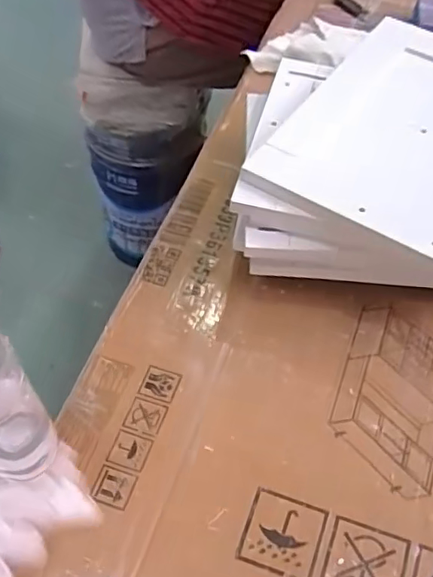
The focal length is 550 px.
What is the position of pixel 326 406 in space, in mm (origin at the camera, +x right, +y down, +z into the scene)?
(99, 109, 490)

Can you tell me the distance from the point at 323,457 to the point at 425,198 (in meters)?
0.227

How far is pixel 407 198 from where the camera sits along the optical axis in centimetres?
48.9

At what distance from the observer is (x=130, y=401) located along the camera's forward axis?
1.592 ft

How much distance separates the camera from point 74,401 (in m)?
0.481

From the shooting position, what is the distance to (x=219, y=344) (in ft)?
1.749

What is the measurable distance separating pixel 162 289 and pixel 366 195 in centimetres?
20.9

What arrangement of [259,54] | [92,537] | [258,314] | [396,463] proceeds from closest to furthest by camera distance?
[92,537]
[396,463]
[258,314]
[259,54]

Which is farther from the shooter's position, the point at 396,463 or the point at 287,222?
the point at 287,222

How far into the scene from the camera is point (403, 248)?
466mm

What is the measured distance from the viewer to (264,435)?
1.540 ft

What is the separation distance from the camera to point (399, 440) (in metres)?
0.470

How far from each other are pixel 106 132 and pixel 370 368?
904mm

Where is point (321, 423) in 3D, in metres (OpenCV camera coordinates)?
(0.093, 0.123, 0.477)

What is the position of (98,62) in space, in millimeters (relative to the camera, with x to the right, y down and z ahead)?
(-225, -399, 1138)

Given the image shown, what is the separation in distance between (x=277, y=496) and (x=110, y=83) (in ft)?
3.087

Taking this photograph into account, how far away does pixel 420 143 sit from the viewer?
537 millimetres

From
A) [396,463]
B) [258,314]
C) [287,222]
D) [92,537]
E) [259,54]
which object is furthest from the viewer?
[259,54]

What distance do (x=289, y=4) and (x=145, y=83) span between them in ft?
1.051

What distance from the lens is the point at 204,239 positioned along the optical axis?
24.22 inches

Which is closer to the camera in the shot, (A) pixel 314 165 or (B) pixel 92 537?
(B) pixel 92 537

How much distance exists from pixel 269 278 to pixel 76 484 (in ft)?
0.916
